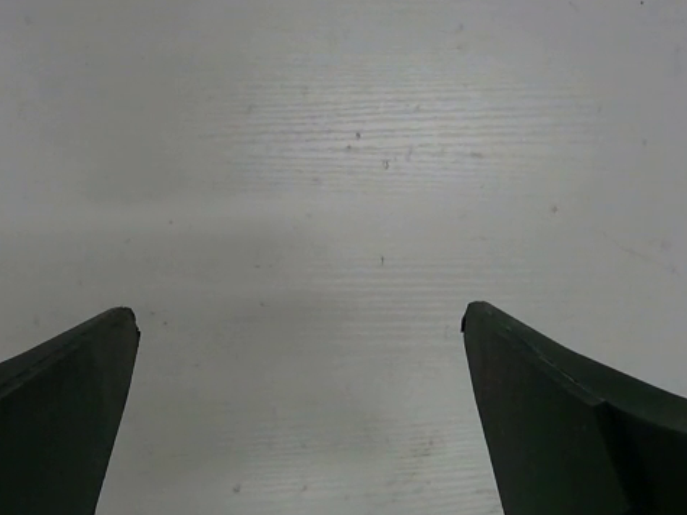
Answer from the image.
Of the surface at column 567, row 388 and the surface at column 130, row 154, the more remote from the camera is the surface at column 130, row 154.
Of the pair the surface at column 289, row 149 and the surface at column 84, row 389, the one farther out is the surface at column 289, row 149.
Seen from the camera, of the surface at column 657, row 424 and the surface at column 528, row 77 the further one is the surface at column 528, row 77.
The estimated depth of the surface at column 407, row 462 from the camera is 280 mm.
